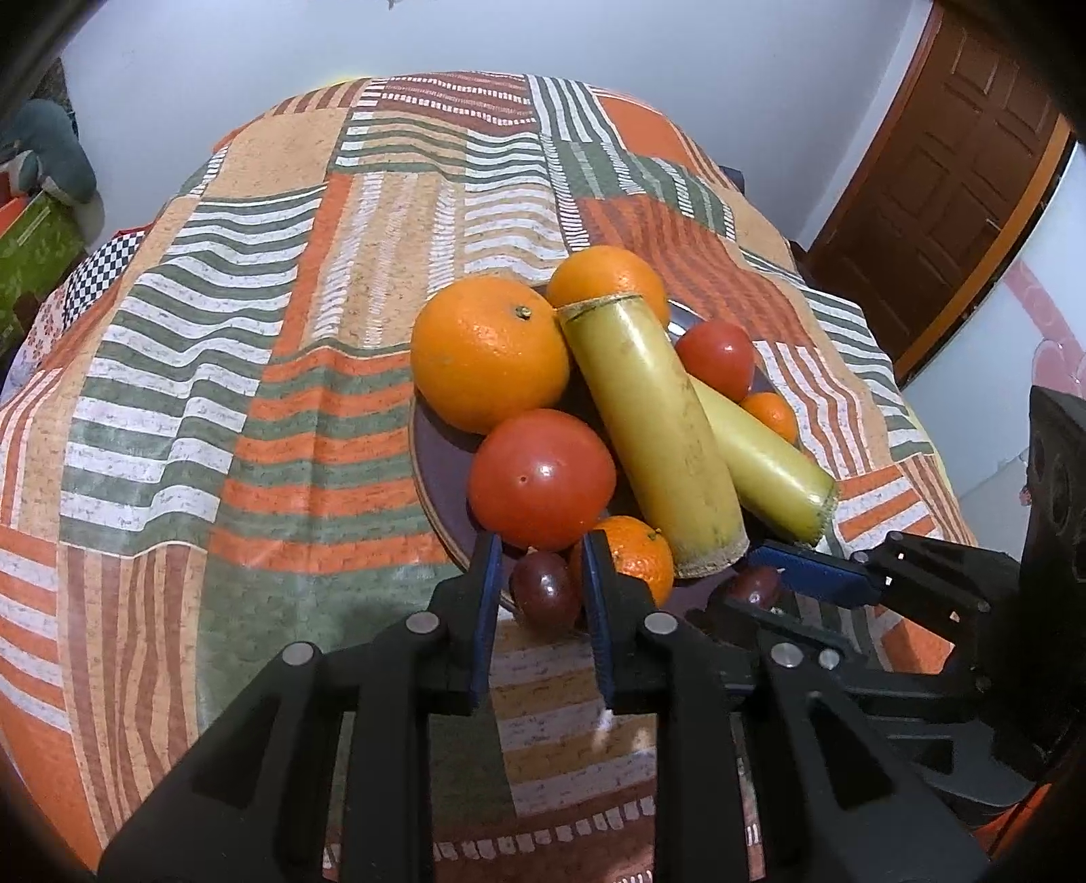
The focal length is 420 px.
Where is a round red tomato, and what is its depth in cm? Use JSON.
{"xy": [541, 479], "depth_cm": 12.8}
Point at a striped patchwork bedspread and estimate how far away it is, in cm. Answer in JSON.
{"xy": [209, 498], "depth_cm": 12.7}
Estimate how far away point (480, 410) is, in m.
0.151
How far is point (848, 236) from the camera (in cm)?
145.3
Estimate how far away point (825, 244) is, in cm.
159.9
